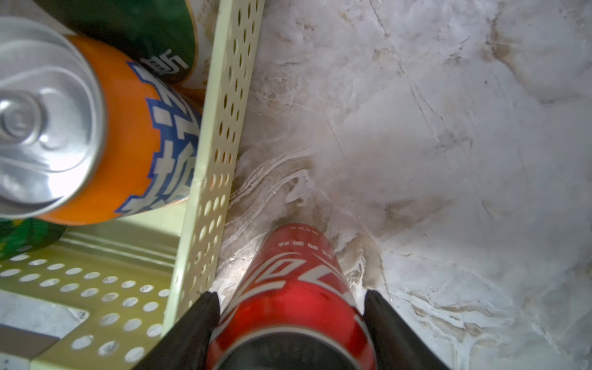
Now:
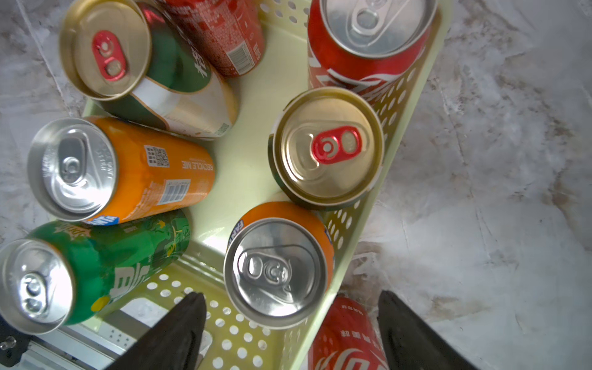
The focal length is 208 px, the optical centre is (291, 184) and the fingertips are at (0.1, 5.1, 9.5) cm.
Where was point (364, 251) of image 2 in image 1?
[293, 171]
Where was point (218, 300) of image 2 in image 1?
[119, 275]
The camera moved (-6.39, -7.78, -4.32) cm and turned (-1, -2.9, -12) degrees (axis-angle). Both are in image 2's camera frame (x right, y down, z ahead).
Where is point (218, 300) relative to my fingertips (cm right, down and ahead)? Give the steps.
Match in image 1: (119, 275)
Lens distortion: small
Corrected for the turn = (119, 275) rotated by (1, 2.9, 12) degrees = (123, 232)
Disparity in x = 123 − 218 = -95 px
Pixels from centre = 123 − 291 = -168 px
Depth = (focal length × move right − pixels from centre × move ahead) / disparity = (208 × (-6.39) − (-168) × (-4.32)) / (-95) = (-1329.12 − 725.76) / (-95) = -2054.88 / (-95) = 21.6 cm
Right of the camera ≈ -7.6 cm
Down from the camera ≈ 11.3 cm
Offset = (right, down, depth) − fingertips = (-7.6, 11.3, 21.6) − (0.1, 5.1, 9.5) = (-7.7, 6.2, 12.1) cm
Between the fingers? no
